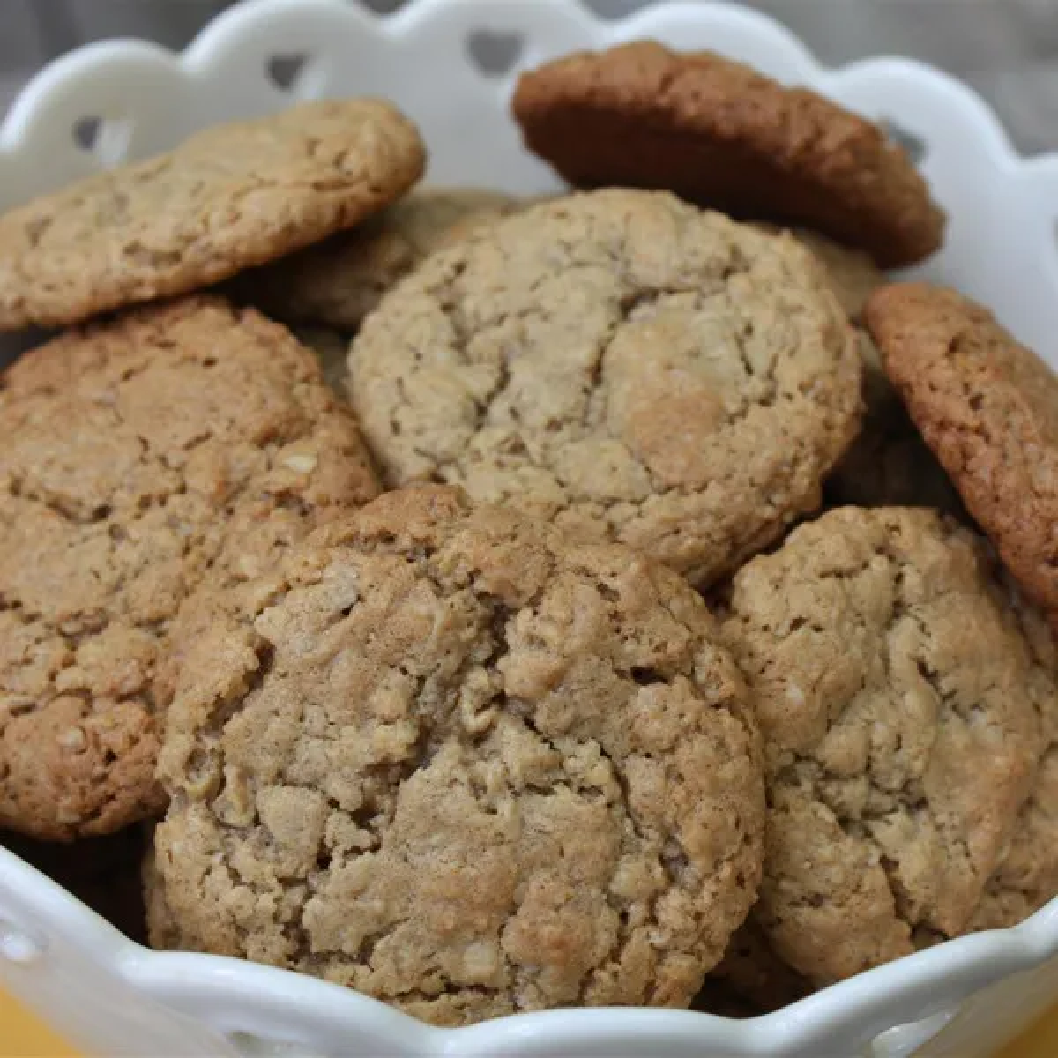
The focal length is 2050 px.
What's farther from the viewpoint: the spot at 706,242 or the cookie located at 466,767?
The spot at 706,242.
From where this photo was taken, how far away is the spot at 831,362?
About 282 mm.
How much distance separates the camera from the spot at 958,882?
About 261 mm.
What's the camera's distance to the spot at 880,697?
About 266 mm.
